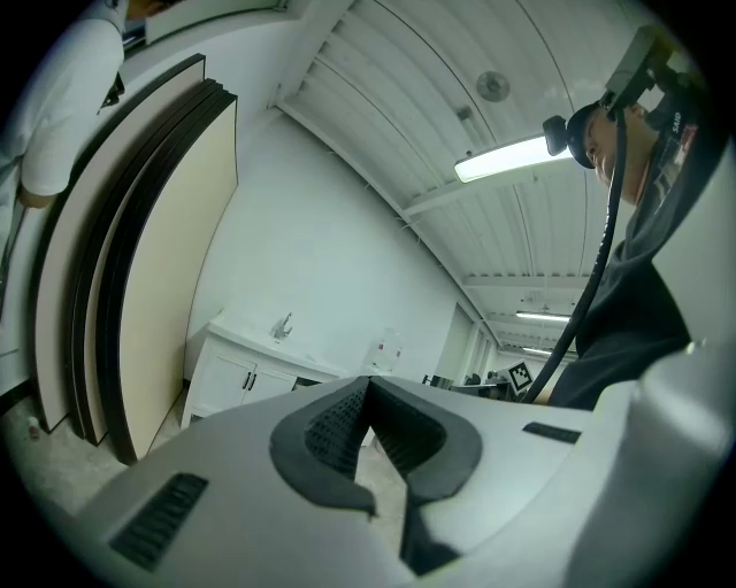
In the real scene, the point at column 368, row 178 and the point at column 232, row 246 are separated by 5.3 feet, point to point.
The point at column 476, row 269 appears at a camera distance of 9.4 feet.
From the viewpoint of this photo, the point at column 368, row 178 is 6.0 feet away.
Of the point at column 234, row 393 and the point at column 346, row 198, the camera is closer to the point at column 234, row 393.
